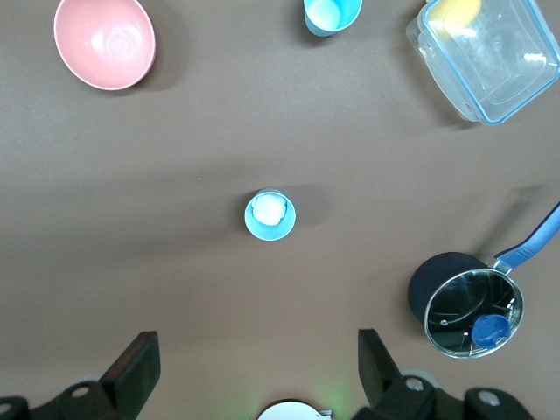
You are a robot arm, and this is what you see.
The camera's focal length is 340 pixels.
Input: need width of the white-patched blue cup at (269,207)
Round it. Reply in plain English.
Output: To fit around the white-patched blue cup at (269,207), the fingers should spread 8 cm.
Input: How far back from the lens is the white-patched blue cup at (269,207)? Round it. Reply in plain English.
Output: The z-distance from the camera to the white-patched blue cup at (269,207) is 57 cm.
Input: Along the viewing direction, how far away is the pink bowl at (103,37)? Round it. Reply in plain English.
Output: The camera sees the pink bowl at (103,37) at a depth of 50 cm.
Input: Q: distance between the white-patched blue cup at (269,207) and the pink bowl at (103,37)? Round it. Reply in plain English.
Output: The distance separating the white-patched blue cup at (269,207) and the pink bowl at (103,37) is roughly 36 cm.
